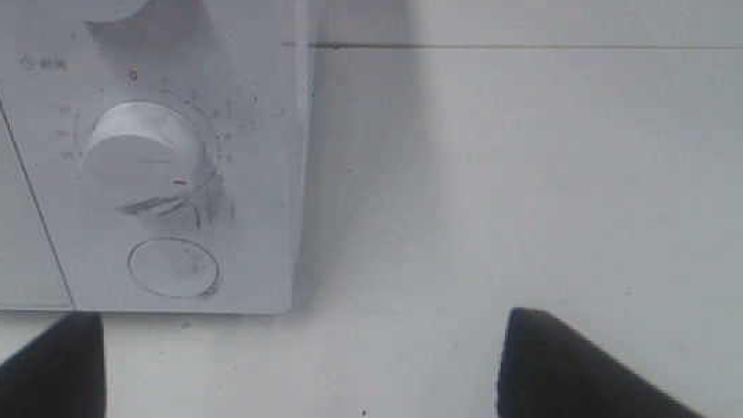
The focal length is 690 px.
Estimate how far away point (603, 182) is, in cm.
38.3
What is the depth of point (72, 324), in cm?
10.9
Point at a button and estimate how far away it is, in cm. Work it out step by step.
Location: (173, 266)
Edge pixels: (129, 267), (217, 267)
Size in the image = 217 - 129 = 88 px
Real size ≈ 3.6 cm
Distance = focal length * real size / size in the image = 690 * 3.6 / 88 = 28.2 cm
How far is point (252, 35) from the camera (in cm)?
20.6
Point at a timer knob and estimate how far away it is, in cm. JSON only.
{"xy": [141, 154], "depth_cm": 21.8}
